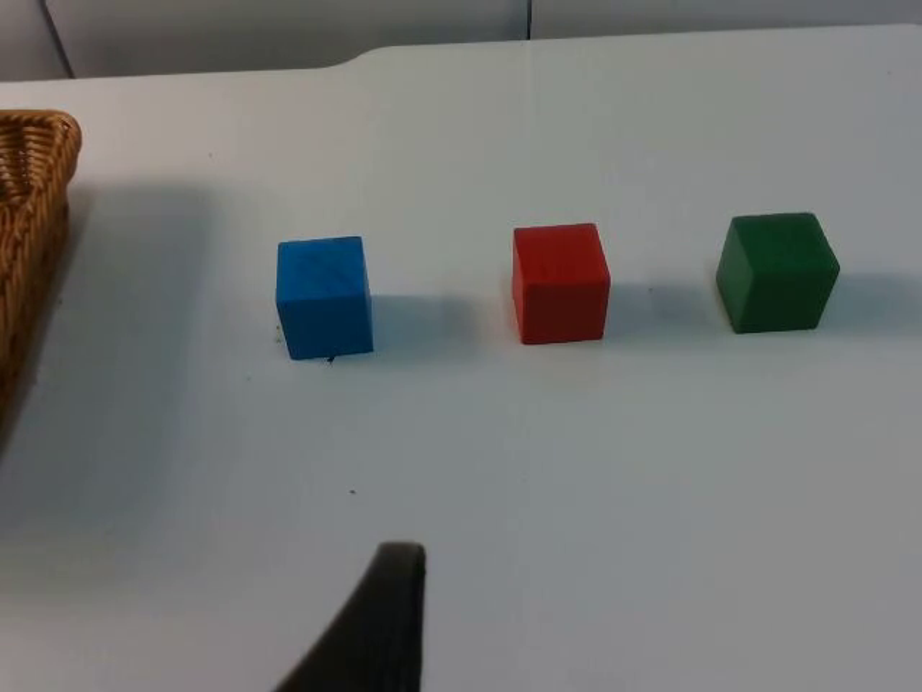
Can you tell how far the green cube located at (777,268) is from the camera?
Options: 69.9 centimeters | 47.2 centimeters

47.2 centimeters

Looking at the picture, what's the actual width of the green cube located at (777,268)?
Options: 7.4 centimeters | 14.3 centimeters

7.4 centimeters

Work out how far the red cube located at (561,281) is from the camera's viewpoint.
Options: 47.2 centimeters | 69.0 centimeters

47.2 centimeters

